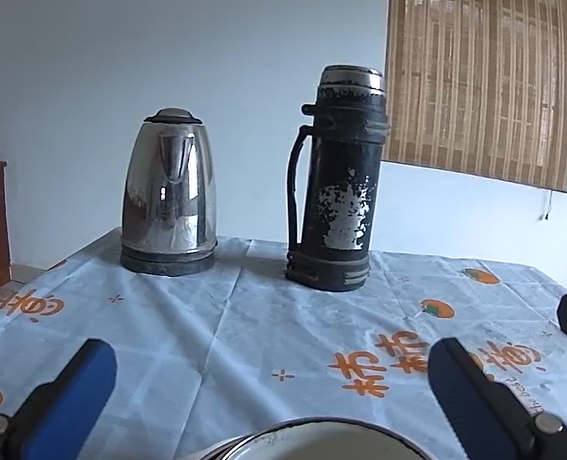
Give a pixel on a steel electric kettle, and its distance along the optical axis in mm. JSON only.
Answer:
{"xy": [170, 191], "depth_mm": 557}

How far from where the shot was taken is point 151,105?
178.9 cm

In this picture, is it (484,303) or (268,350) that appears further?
(484,303)

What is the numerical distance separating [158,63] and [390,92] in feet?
3.771

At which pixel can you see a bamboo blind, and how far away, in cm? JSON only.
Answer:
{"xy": [479, 45], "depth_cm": 165.0}

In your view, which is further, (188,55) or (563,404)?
(188,55)

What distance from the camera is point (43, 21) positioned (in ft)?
5.545

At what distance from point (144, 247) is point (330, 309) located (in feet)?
0.936

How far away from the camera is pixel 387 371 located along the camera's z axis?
14.74 inches

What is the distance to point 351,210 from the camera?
21.54 inches

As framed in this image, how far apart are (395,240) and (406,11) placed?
1164 mm

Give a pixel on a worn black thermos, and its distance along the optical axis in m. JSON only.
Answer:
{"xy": [339, 182], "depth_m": 0.539}

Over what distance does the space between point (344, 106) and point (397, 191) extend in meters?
1.406

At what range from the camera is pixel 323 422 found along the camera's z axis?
0.541ft

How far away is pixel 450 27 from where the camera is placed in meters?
1.644

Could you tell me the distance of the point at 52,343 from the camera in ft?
1.125

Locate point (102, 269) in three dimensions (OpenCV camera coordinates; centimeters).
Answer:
(-27.5, 6.0, 54.8)

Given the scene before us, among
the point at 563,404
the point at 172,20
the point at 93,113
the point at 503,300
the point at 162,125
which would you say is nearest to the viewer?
the point at 563,404

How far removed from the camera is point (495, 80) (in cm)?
168.4

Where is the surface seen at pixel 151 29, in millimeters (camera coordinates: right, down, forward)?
(-651, -1010, 1689)
